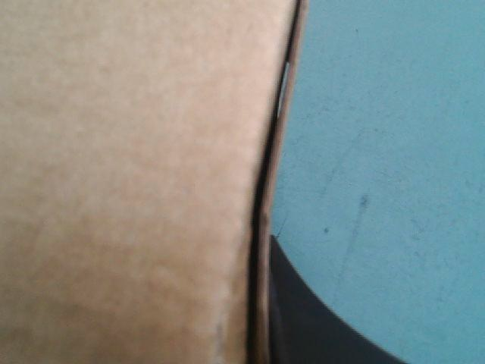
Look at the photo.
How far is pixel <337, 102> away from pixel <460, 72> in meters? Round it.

Straight line: 0.11 metres.

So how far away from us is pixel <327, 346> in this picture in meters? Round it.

0.06 metres from the camera.

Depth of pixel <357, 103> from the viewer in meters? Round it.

The depth is 0.31 metres.

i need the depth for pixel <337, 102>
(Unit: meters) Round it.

0.31 metres.

